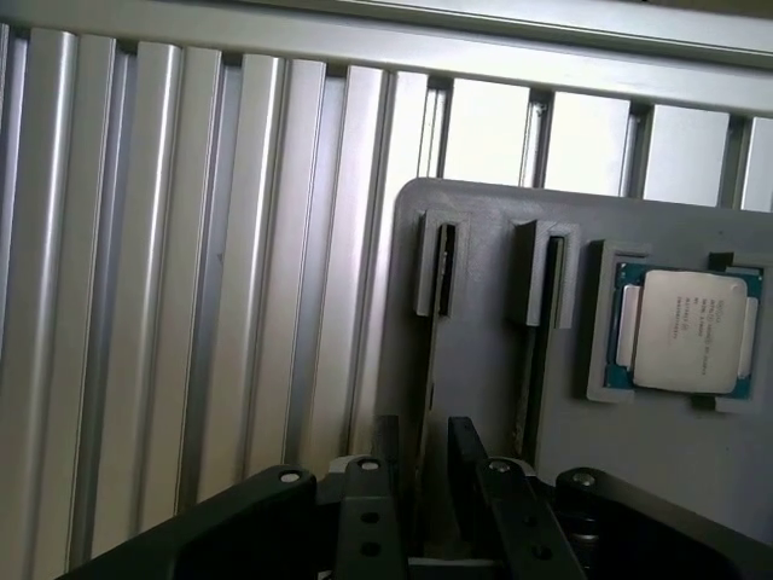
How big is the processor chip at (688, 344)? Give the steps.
Real size ~ 4.2 cm
Opposite edges: (683, 390), (696, 273)
Size in the image = sqrt((696 - 683)**2 + (390 - 273)**2) = 118 px
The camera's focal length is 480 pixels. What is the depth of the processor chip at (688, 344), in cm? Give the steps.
Depth = focal length * real size / size in the image = 480 * 4.2 / 118 = 17.1 cm
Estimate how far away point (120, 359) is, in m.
0.18
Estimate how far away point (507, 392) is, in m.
0.18
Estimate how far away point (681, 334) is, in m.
0.17
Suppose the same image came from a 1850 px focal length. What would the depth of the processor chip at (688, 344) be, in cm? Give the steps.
Depth = focal length * real size / size in the image = 1850 * 4.2 / 118 = 65.8 cm
